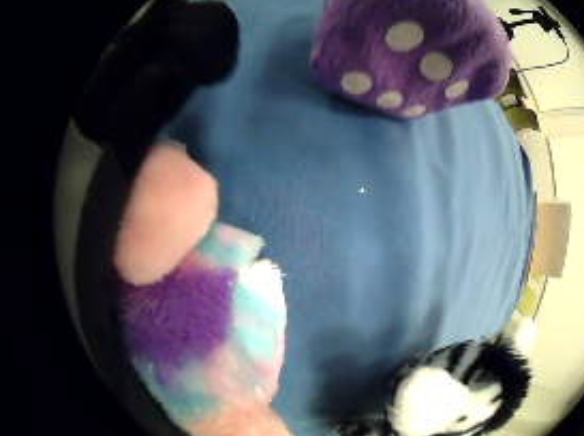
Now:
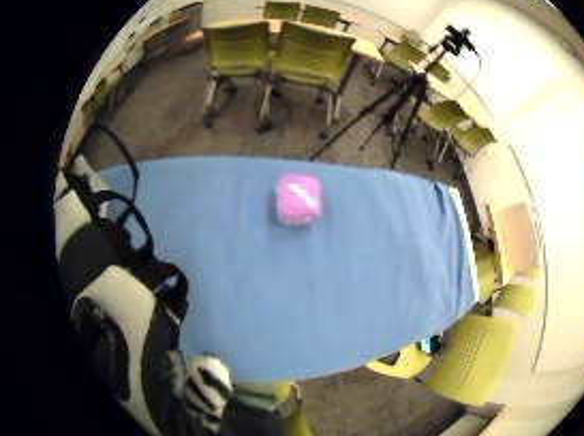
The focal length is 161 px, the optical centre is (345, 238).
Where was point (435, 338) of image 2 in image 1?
hidden
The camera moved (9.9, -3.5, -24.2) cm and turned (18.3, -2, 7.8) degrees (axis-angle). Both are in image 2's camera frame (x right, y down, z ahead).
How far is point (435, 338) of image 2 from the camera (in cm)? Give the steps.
Same point in image 1: hidden, so can't triangulate
Depth by eye ≈ 68.8 cm
